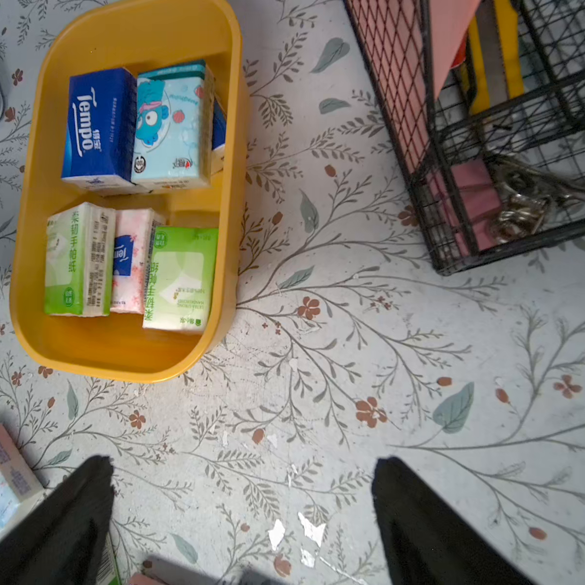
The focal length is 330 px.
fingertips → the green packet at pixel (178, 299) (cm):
15.2
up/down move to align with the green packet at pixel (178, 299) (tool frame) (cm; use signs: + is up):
-2.3
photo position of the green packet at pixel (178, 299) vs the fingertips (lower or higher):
higher
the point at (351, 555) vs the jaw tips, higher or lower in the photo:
lower
